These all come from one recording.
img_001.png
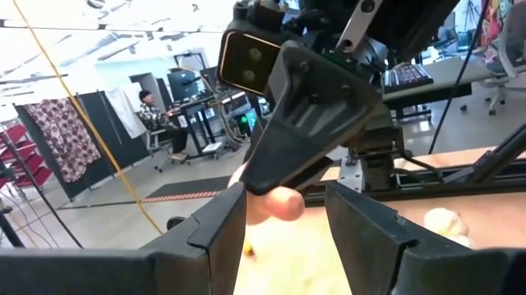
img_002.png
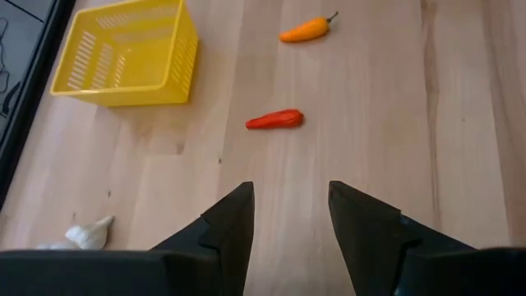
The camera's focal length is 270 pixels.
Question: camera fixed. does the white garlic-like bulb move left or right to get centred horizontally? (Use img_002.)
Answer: right

